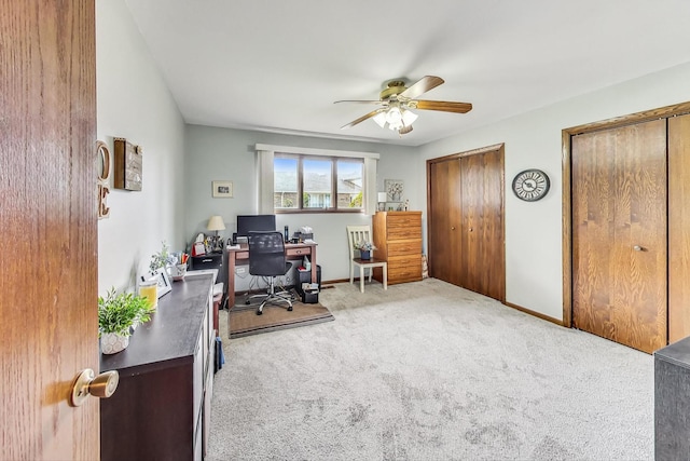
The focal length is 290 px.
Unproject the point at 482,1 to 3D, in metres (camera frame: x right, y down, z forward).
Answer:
(0.78, -1.30, 1.67)

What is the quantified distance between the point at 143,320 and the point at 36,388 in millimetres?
889

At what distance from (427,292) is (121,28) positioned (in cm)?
431

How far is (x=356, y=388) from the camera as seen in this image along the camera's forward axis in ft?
7.04

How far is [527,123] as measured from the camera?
353 cm

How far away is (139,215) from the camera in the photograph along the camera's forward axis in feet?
6.31

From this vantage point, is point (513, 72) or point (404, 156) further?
point (404, 156)

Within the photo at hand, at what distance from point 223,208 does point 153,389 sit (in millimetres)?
3449

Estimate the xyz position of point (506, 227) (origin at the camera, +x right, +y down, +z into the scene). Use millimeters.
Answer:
(2134, -43, 3867)

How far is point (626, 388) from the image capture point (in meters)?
2.11

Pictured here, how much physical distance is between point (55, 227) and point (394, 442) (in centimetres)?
184

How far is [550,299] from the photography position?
131 inches

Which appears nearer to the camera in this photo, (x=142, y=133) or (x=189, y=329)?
(x=189, y=329)

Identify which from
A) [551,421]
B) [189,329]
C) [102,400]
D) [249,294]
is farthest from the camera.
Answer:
[249,294]

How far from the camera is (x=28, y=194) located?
17.8 inches

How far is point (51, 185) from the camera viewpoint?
0.52 m

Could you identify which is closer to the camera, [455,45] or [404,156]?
[455,45]

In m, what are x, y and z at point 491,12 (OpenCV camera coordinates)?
(0.88, -1.31, 1.76)

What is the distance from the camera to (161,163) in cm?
251

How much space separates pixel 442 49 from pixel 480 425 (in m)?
2.54

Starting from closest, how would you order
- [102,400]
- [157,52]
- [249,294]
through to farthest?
[102,400], [157,52], [249,294]

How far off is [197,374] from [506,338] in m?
2.79

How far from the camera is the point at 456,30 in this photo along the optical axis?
6.34 ft
